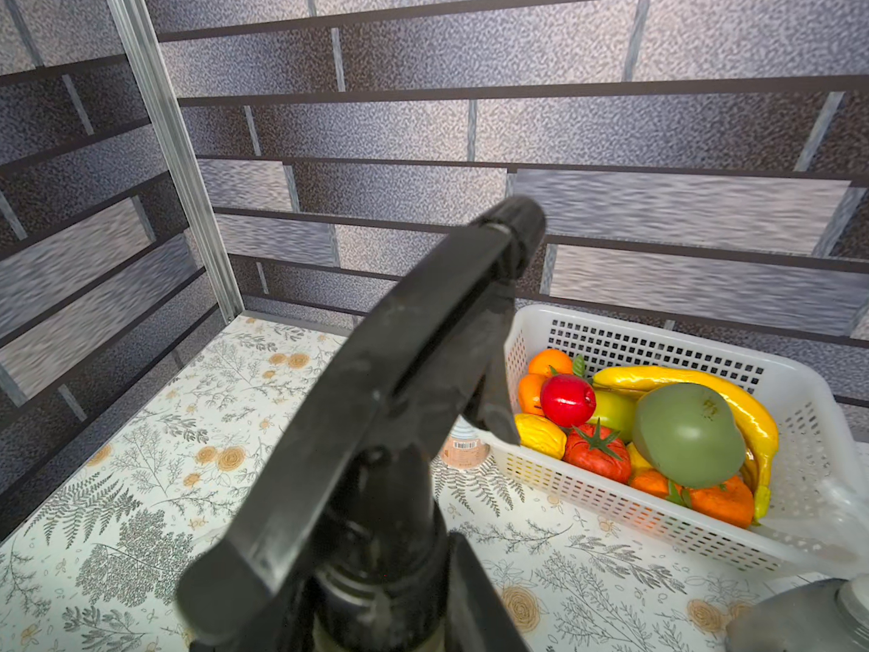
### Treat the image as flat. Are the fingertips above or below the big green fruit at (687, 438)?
below

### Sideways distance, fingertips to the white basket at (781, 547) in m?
right: 0.34 meters

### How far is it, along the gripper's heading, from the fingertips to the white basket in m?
around 0.17 meters

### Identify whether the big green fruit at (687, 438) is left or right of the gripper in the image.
right

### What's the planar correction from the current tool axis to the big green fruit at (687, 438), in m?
right: 0.30 meters, then down: 0.18 meters

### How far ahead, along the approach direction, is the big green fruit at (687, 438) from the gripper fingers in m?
around 0.25 meters

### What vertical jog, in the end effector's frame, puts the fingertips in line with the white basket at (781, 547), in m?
down: 0.22 meters

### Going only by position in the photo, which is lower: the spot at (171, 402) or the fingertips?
the fingertips

